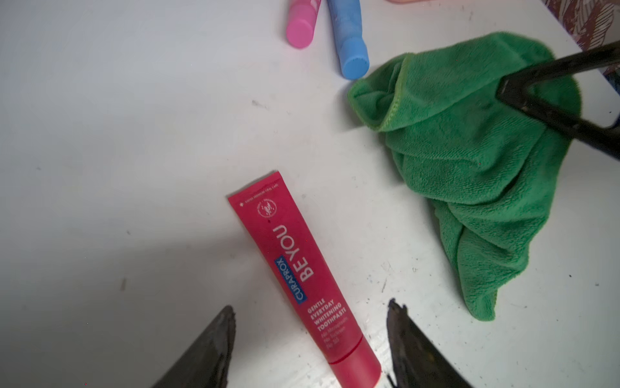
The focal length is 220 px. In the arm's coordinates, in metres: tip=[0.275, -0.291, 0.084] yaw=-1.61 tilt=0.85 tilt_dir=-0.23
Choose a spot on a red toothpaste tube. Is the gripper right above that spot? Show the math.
Red toothpaste tube: pixel (294, 269)
Going straight down, the gripper lands at: (291, 300)
Error right in the picture ≈ 0.001 m
Error up in the picture ≈ 0.019 m
Picture right, in the arm's axes = (cos(yaw), sin(yaw)) = (cos(-1.61), sin(-1.61)) = (-0.039, -0.999)
Picture up, in the arm's axes = (-sin(yaw), cos(yaw)) = (0.999, -0.039)
Move = error right × picture right + error up × picture up = 0.001 × (-0.039, -0.999) + 0.019 × (0.999, -0.039) = (0.019, -0.002) m
Goal = tip + move = (0.275, -0.291) + (0.019, -0.002) = (0.294, -0.293) m
Length of the move = √(0.019² + (-0.002)²) = 0.019 m
Lined up (within 0.02 m)? 0.019 < 0.02, so yes
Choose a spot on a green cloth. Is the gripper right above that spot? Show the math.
Green cloth: pixel (469, 168)
Going straight down, the gripper lands at: (291, 300)
Error right in the picture ≈ 0.114 m
Error up in the picture ≈ 0.080 m
Picture right, in the arm's axes = (cos(yaw), sin(yaw)) = (cos(-1.61), sin(-1.61)) = (-0.039, -0.999)
Picture up, in the arm's axes = (-sin(yaw), cos(yaw)) = (0.999, -0.039)
Move = error right × picture right + error up × picture up = 0.114 × (-0.039, -0.999) + 0.080 × (0.999, -0.039) = (0.075, -0.117) m
Goal = tip + move = (0.275, -0.291) + (0.075, -0.117) = (0.350, -0.408) m
Length of the move = √(0.075² + (-0.117)²) = 0.139 m
Lined up (within 0.02 m)? 0.139 ≥ 0.02, so no
